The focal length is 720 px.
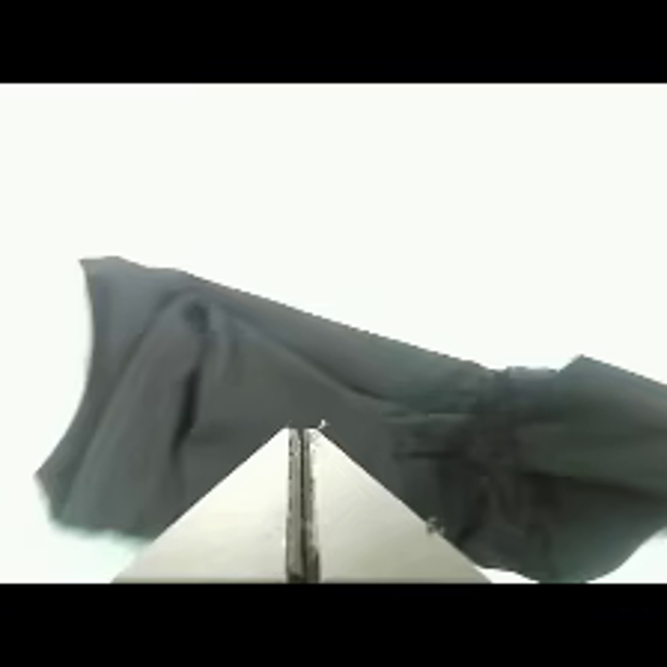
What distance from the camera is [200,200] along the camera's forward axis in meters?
0.451

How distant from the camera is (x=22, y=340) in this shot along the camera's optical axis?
0.392m

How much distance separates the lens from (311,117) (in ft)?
1.627

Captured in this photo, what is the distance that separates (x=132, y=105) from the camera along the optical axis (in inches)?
16.85

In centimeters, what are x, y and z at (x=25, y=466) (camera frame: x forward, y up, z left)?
(39.0, -6.6, 15.6)

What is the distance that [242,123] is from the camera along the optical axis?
1.535 ft

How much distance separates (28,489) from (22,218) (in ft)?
0.488

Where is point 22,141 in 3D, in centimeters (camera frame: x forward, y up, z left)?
(39.6, 11.3, 16.0)

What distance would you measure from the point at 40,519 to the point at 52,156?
0.203 meters

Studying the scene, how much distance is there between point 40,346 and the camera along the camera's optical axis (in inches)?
15.60

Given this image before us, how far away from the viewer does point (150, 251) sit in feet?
1.420

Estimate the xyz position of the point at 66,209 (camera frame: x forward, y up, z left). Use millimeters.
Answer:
(407, 77, 139)

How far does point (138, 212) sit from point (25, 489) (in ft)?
0.562

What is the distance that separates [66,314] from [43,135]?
101 millimetres

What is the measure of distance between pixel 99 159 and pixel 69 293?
8.1 centimetres

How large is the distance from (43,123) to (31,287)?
3.66 inches

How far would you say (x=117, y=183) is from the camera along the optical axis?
0.423 m

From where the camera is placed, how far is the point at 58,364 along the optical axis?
399mm
